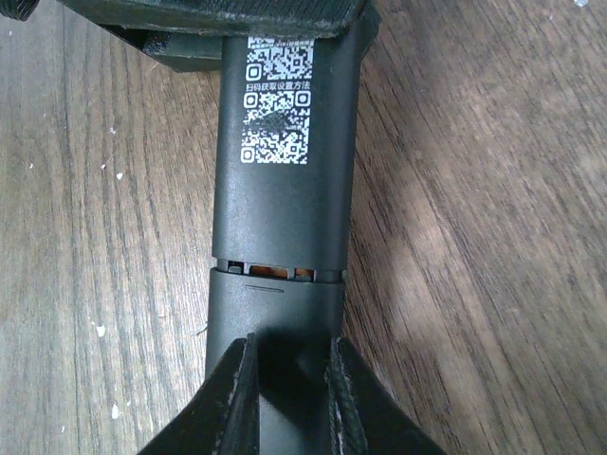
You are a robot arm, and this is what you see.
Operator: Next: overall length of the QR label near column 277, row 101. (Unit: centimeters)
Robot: About 3.2 centimeters
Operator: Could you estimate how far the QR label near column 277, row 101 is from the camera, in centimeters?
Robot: About 9.6 centimeters
